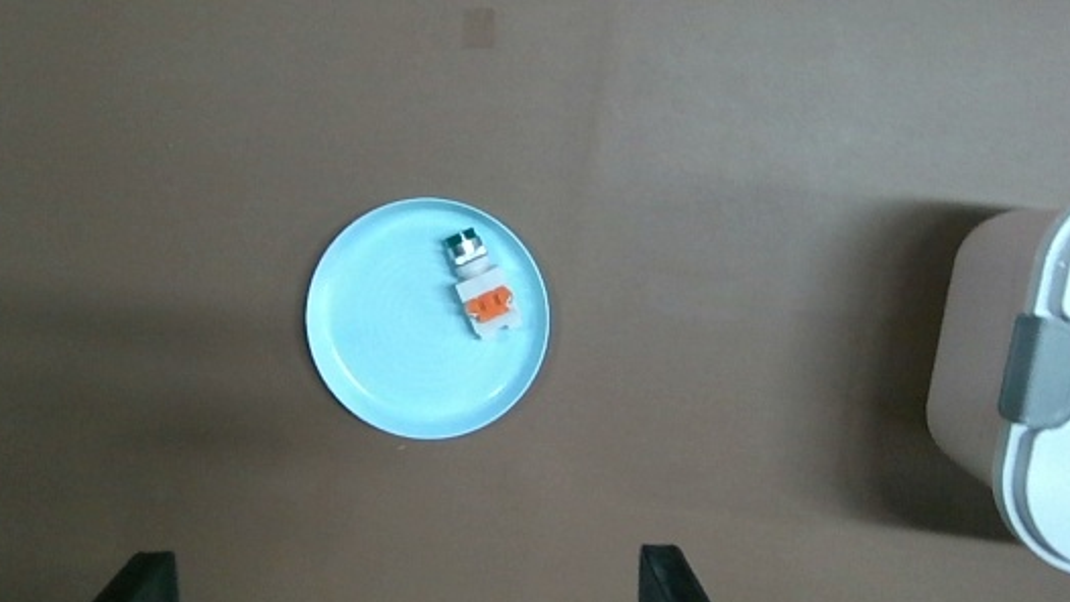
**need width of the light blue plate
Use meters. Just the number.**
0.184

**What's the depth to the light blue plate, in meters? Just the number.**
0.612

